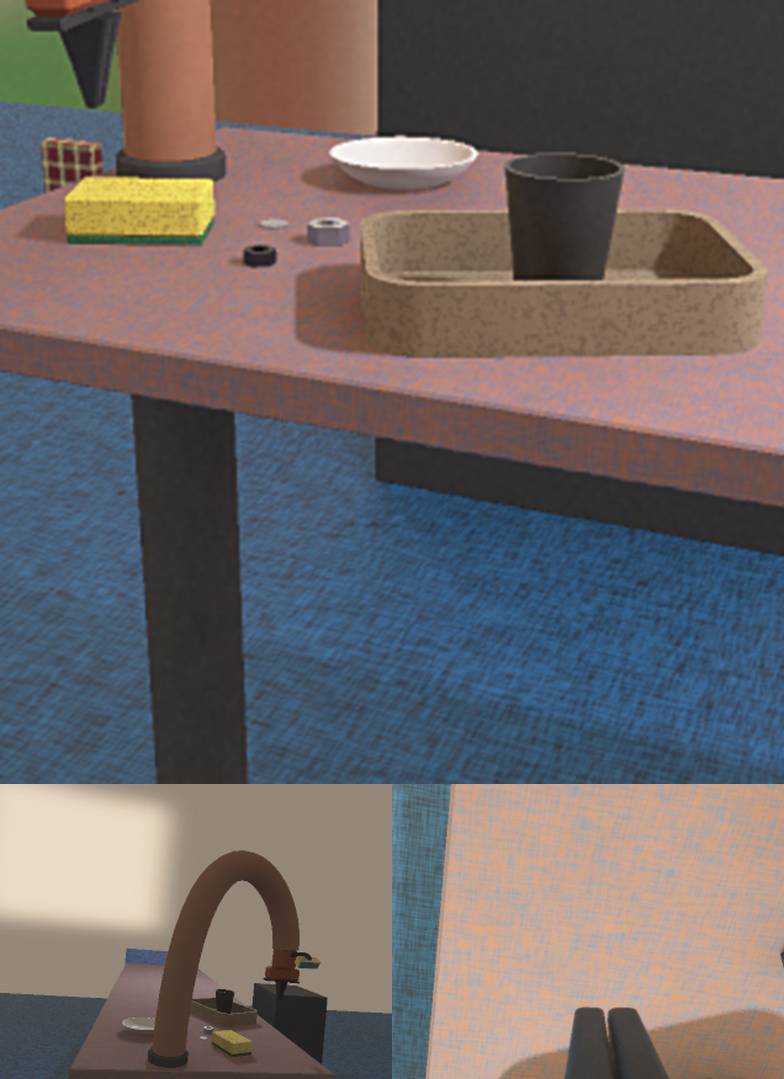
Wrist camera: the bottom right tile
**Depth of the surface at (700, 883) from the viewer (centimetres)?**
About 25.1 cm.

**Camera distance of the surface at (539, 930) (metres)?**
It's 0.256 m away.

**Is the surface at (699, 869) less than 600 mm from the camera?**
yes

